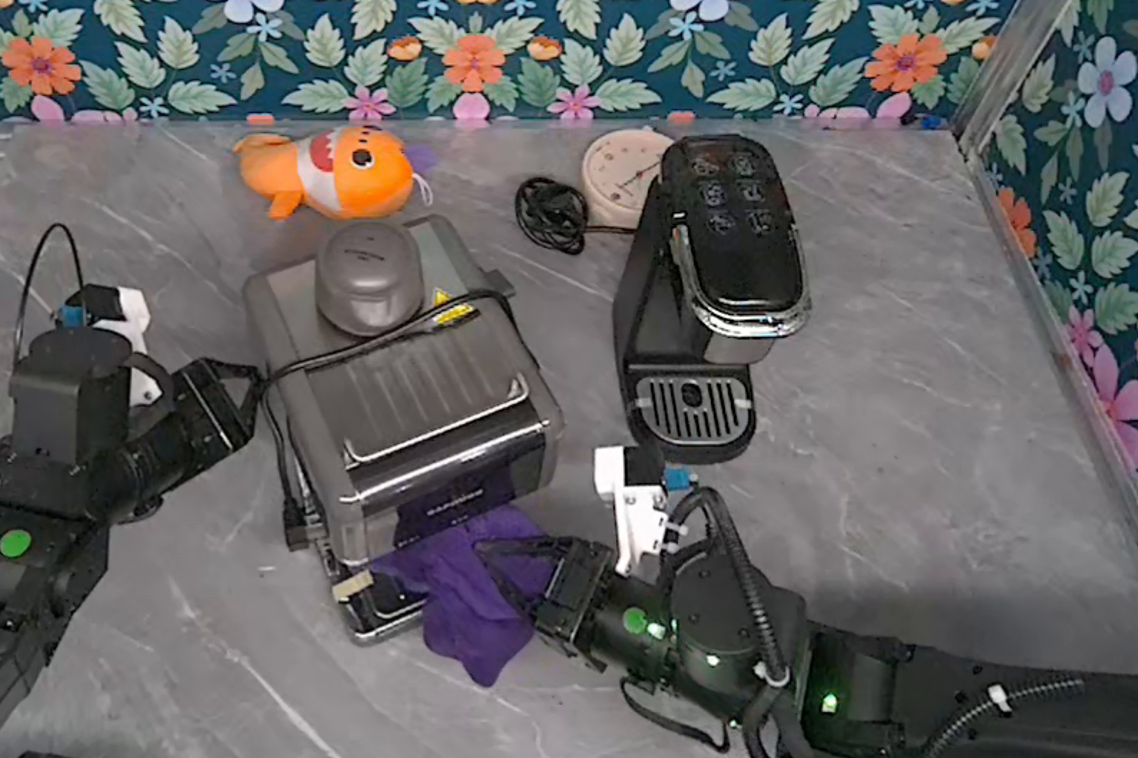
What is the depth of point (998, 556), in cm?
90.8
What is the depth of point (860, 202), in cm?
115.7
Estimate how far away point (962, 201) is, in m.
1.171
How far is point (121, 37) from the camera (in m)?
1.167
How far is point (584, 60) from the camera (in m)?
1.199
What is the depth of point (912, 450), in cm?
97.2
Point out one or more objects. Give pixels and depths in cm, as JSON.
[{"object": "orange plush fish toy", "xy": [353, 172], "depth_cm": 106.8}, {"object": "round beige coaster", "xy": [619, 168], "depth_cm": 115.4}, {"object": "black capsule coffee machine", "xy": [711, 264], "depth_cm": 82.0}, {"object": "grey water tank lid", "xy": [369, 271], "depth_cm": 70.5}, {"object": "espresso machine black cord", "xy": [508, 317], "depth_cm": 76.0}]
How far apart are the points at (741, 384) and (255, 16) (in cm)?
63.6
